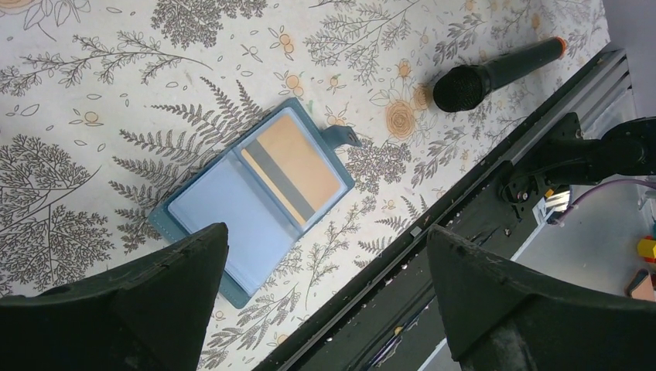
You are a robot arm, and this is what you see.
Which direction, right or left, would the black microphone at pixel (470, 81) travel in this view if relocated farther from the gripper on the same side? -> Right.
Where should a robot be, right or left of the black microphone at pixel (470, 81), to push it away from the side edge of the picture it's nearest? -> Right.
